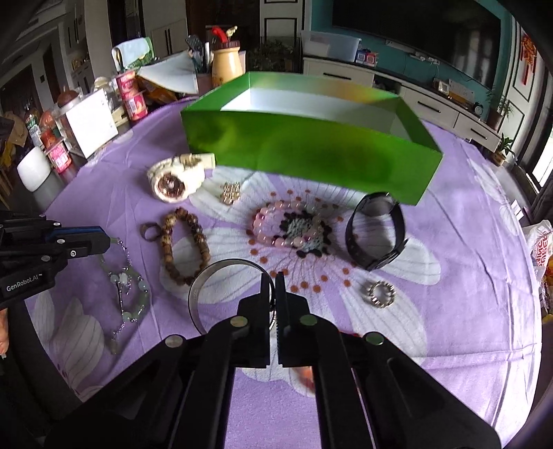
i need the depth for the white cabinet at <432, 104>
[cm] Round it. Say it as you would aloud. One hundred eighteen centimetres.
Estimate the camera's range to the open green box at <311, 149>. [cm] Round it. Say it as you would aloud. Nineteen centimetres.
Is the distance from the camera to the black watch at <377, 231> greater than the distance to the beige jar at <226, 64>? No.
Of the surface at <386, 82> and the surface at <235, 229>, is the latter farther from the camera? No.
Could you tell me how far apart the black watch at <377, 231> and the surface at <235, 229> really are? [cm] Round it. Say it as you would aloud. Thirteen centimetres.
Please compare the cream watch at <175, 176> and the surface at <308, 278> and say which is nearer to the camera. The surface at <308, 278>.
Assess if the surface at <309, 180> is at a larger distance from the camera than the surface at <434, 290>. Yes.
